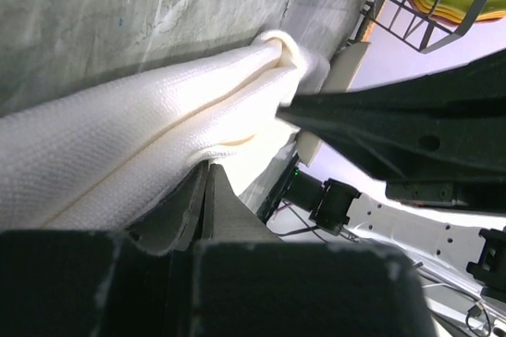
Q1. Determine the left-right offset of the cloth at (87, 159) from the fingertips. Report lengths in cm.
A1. 2.1 centimetres left

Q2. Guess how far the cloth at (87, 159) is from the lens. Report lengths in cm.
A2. 7.4 centimetres

